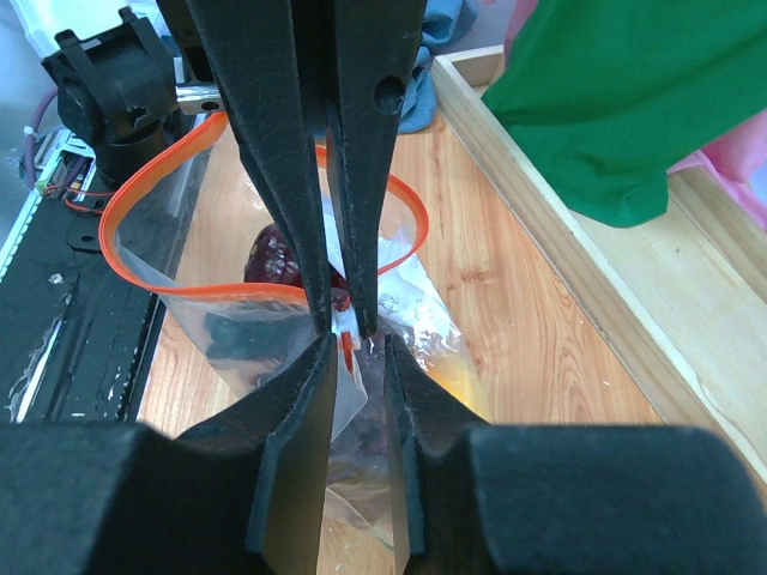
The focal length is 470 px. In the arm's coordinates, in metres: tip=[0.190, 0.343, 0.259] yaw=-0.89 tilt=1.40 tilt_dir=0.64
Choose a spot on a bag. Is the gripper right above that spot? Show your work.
Bag: at (180, 228)
Where the gripper would land: (299, 466)
Error right in the image ≈ -0.131 m
Error up in the image ≈ 0.207 m
Image right, in the arm's axes = (cos(yaw), sin(yaw)) = (cos(-0.89), sin(-0.89)) = (0.629, -0.777)
Image up, in the arm's axes = (-sin(yaw), cos(yaw)) = (0.777, 0.629)
Move = error right * image right + error up * image up = -0.131 * (0.629, -0.777) + 0.207 * (0.777, 0.629) = (0.078, 0.232) m
Target = tip + move = (0.190, 0.343) + (0.078, 0.232) = (0.268, 0.575) m
Distance to move = sqrt(0.078^2 + 0.232^2) = 0.245 m
Lined up (within 0.02 m)? 0.245 >= 0.02, so no
